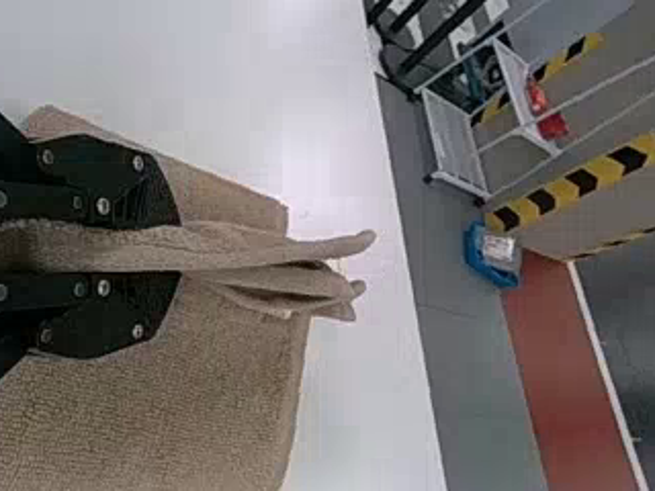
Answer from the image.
Measured in 3D, the distance from the spot at (490, 279) to the towel @ (166, 410) is 2.01 metres.
From the viewpoint of this photo, the towel @ (166, 410) is 0.23 metres away.
The spot at (619, 340) has a depth from the camera of 2.76 metres.
The distance from the camera to the spot at (430, 242) is 1.91 metres.
The scene depth at the spot at (488, 469) is 1.57 metres.
